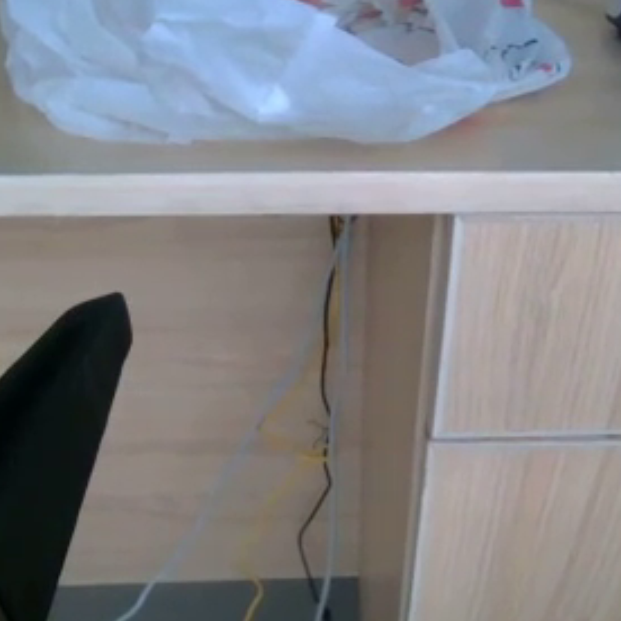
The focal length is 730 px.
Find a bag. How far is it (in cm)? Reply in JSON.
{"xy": [165, 52], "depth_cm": 25.7}
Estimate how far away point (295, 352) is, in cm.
91.5
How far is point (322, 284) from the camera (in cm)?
85.1
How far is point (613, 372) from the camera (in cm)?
40.6
